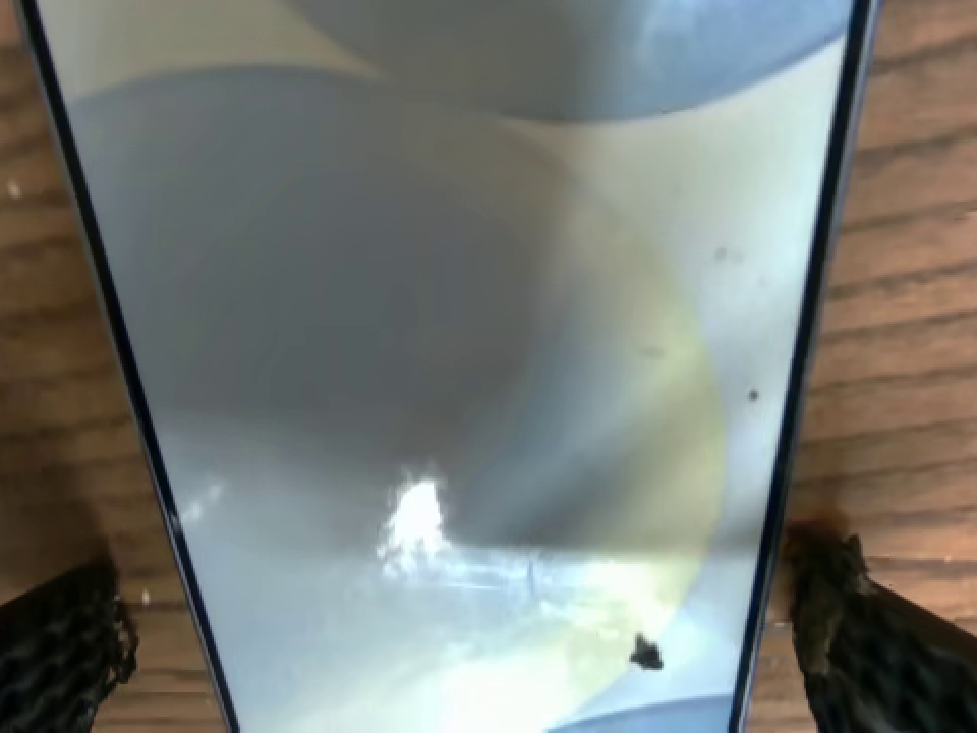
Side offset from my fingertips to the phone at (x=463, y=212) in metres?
Right: 0.004 metres
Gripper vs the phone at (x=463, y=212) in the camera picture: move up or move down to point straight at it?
Up
